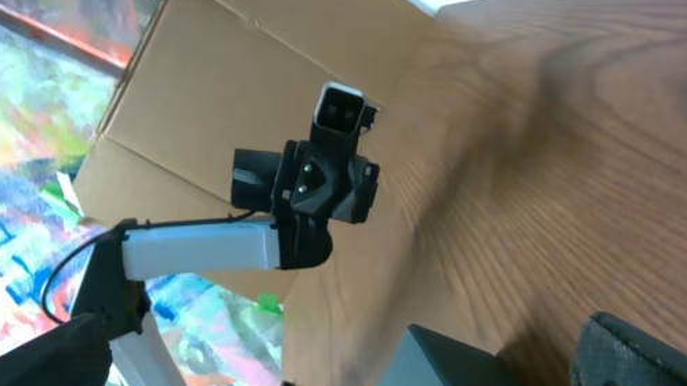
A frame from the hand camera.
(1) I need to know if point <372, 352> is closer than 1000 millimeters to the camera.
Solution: Yes
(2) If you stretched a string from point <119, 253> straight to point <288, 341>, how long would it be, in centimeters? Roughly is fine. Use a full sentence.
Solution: A string stretched from point <119, 253> to point <288, 341> would measure 59 centimeters.
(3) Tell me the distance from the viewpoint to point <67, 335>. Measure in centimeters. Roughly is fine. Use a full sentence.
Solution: The distance from the camera to point <67, 335> is 8 centimeters.
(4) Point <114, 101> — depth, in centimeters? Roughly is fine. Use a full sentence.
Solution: The estimated depth of point <114, 101> from the camera is 98 centimeters.
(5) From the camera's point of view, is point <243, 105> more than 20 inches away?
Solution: Yes
